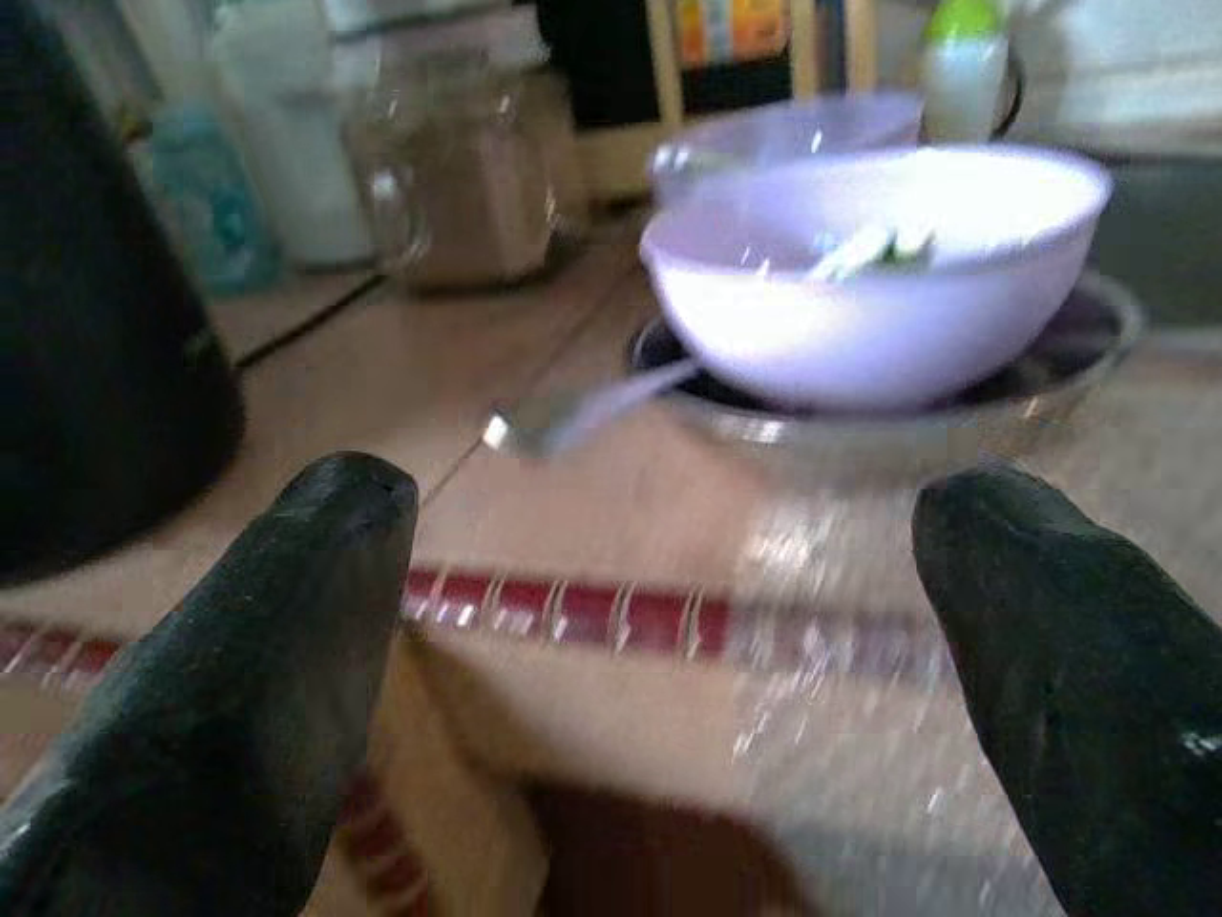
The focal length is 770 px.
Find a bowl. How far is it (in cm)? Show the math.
Pixel: (892, 339)
Endpoints: (661, 301), (1082, 265)
Size in pixels = √((1082 - 661)² + (301 - 265)²) = 423 px
Actual size ≈ 12.3 cm
Distance from the camera = focal length · actual size / size in pixels = 770 · 12.3 / 423 = 22.4 cm
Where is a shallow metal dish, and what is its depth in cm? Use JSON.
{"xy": [1003, 415], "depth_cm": 20.5}
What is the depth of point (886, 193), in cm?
30.8
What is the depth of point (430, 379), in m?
0.376
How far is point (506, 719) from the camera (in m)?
0.245
